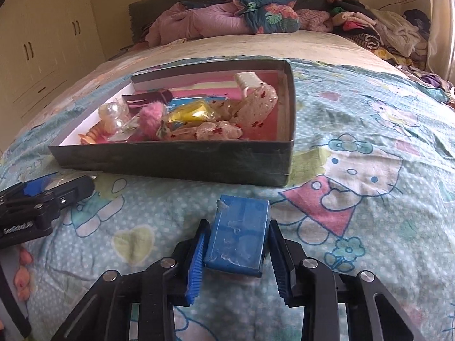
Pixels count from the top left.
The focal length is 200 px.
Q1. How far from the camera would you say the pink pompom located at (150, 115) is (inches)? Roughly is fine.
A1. 7 in

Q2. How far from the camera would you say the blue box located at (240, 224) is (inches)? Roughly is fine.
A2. 4 in

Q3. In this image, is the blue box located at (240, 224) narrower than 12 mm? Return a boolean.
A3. false

